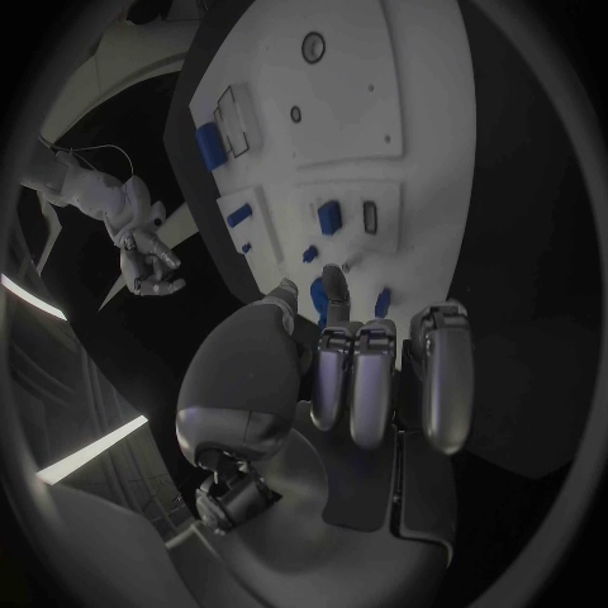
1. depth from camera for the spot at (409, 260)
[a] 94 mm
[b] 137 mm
b
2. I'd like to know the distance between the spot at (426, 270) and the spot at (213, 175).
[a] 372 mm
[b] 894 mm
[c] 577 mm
a
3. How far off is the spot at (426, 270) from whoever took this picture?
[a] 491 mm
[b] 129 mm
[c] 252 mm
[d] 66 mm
b
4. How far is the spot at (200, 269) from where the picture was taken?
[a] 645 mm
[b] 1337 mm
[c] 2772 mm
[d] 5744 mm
b
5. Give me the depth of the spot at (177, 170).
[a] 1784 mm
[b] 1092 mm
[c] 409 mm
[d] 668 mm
c
